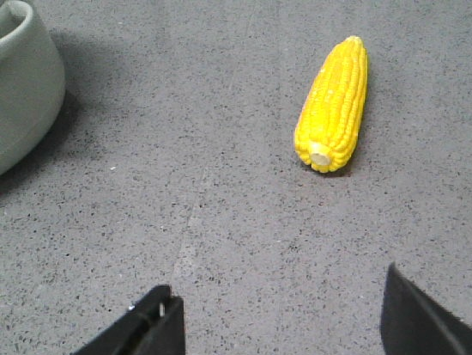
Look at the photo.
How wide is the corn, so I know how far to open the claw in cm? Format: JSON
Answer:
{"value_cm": 4.9}
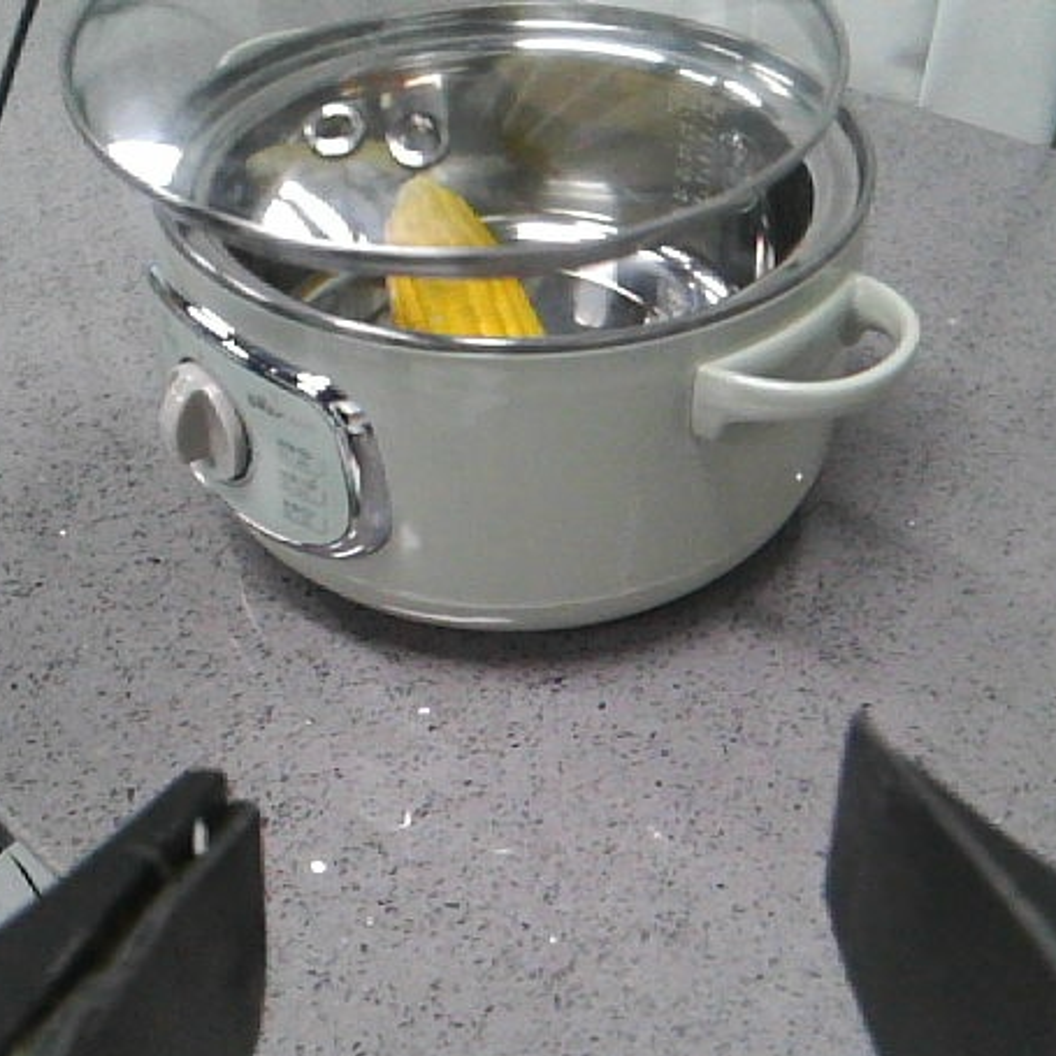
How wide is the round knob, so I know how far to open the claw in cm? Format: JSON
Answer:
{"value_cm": 3.3}
